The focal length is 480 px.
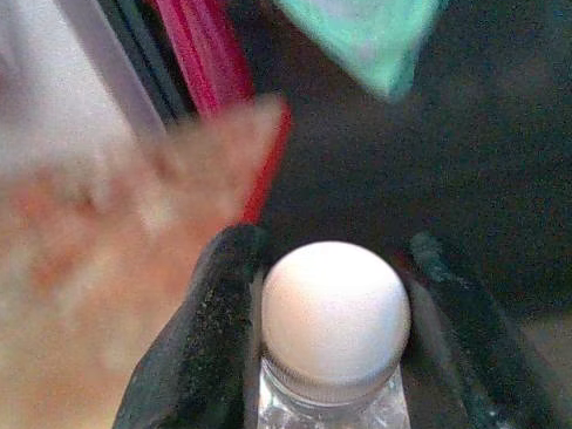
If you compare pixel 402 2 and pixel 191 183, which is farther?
pixel 402 2

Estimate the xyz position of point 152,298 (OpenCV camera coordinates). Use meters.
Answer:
(-0.086, 0.054, 0.307)

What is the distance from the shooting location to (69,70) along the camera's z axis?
690 mm

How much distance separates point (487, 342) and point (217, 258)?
0.148ft

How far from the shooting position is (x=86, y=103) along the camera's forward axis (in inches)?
28.45

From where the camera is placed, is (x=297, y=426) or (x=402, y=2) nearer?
(x=297, y=426)

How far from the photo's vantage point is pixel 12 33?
0.646 metres

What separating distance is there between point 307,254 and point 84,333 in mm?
259

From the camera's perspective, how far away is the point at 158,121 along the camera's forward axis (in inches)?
31.15

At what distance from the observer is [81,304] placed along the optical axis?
33.2 cm

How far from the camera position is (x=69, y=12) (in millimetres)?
643

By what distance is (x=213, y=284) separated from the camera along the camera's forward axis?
0.247 ft

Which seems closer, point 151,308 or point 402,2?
point 151,308

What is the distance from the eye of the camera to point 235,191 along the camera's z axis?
1.265 ft

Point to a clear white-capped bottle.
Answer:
(334, 363)

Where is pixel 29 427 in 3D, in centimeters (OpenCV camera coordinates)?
(-13.8, 11.5, 25.2)

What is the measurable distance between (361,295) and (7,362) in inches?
12.05
